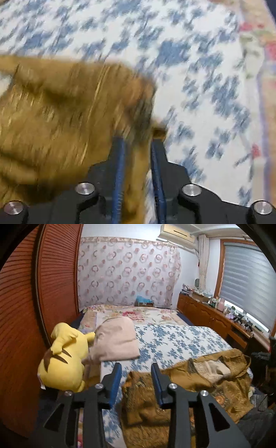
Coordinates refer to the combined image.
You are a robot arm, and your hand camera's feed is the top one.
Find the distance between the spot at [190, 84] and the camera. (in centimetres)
27.4 centimetres
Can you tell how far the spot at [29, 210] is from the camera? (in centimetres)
7.2 centimetres
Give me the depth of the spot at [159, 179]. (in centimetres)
9.1 centimetres
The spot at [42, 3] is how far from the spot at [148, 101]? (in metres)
0.414 metres
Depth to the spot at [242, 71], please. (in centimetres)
28.3 centimetres
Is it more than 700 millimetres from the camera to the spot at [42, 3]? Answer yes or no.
no
